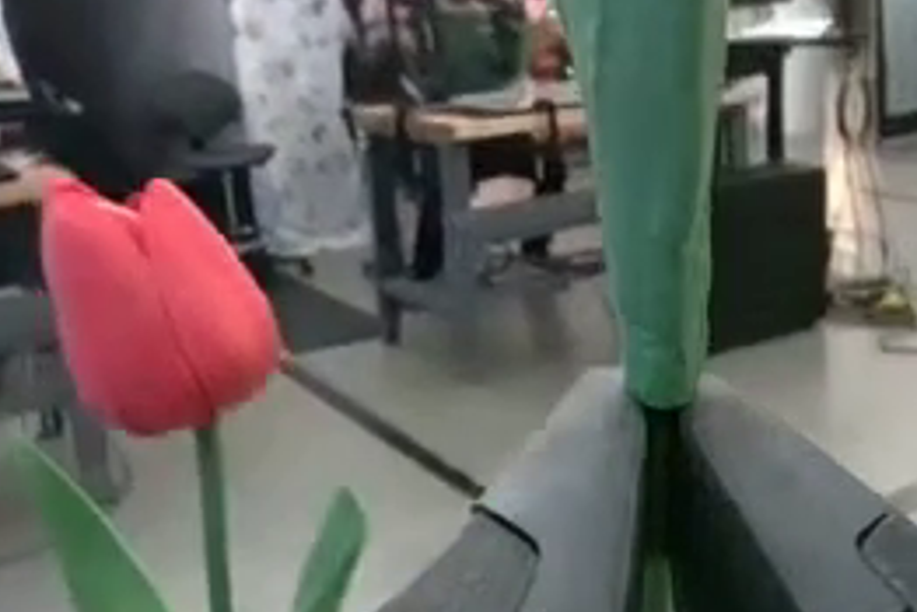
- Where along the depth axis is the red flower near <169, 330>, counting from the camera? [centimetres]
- 18.7 cm.
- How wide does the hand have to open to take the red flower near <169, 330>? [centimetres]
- 3.2 cm.
